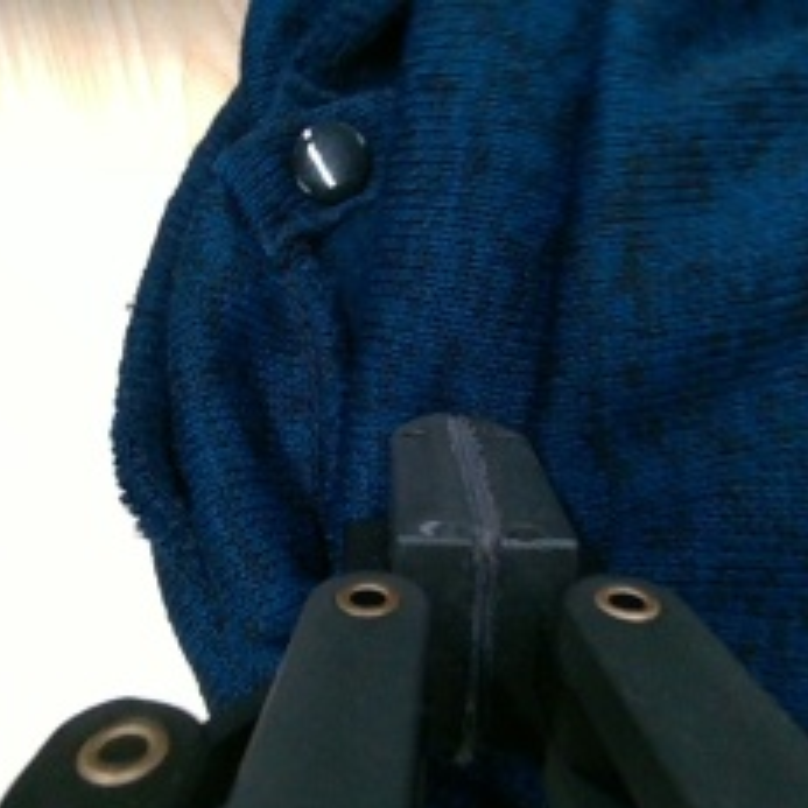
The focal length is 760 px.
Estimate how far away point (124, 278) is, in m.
0.15
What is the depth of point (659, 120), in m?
0.14
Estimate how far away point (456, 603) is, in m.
0.08
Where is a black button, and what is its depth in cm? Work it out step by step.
Pixel: (330, 159)
Edge pixels: (292, 164), (369, 164)
Span in pixels = 369 - 292 = 77 px
Actual span ~ 1.4 cm
Depth = focal length * actual span / span in pixels = 760 * 1.4 / 77 = 13.8 cm
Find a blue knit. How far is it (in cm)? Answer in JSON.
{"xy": [774, 351], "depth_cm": 12.4}
